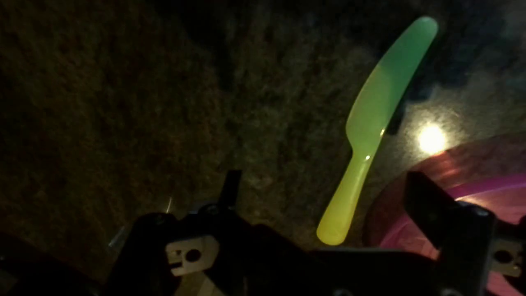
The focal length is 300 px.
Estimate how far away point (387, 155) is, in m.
0.188
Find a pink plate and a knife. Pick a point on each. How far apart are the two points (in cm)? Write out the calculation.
Pink plate: at (492, 185), depth ≈ 17.6 cm
Knife: at (369, 123), depth ≈ 17.8 cm
Difference across the image ≈ 8.0 cm
Depth difference = 17.8 − 17.6 = 0.2 cm
Distance = √(difference across the image² + depth difference²) = √(8.0² + 0.2²) = 8.0 cm
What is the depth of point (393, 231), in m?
0.198
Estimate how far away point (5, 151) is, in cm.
29.7
